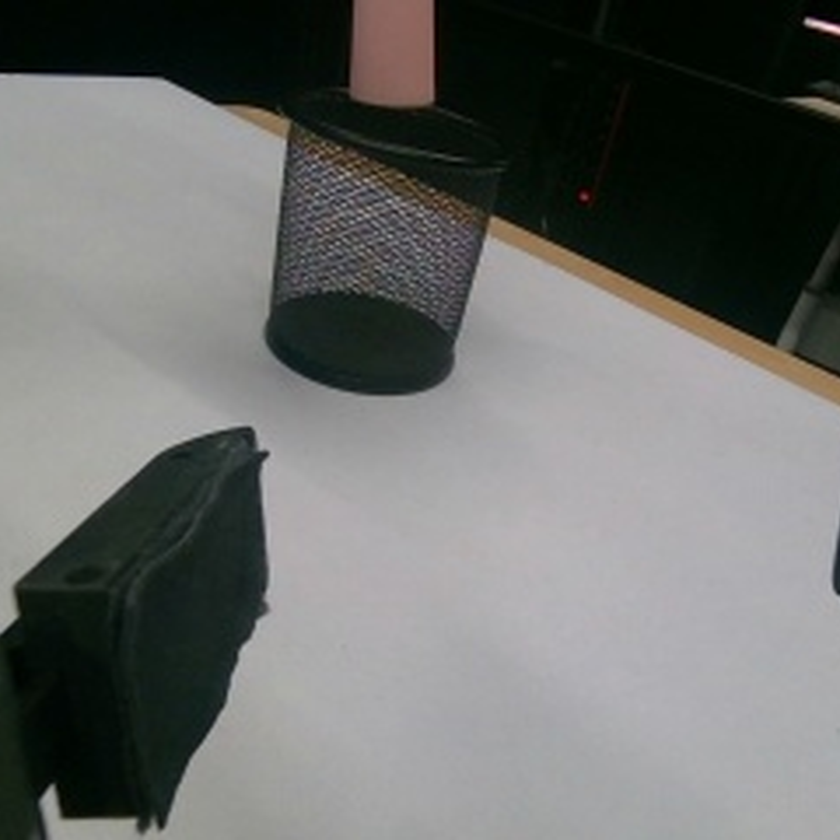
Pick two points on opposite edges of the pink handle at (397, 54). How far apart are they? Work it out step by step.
Physical size ≈ 2.7 cm
Edge pixels: (351, 54), (432, 54)
Size in the image = 432 − 351 = 81 px
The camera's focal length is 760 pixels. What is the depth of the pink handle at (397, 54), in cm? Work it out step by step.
Depth = focal length × physical size ÷ size in the image = 760 × 2.7 ÷ 81 = 25.3 cm
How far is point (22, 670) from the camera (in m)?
0.063
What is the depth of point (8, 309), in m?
0.295
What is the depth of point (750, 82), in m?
1.439
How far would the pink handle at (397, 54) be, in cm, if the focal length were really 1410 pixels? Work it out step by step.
Depth = focal length × physical size ÷ size in the image = 1410 × 2.7 ÷ 81 = 47.0 cm
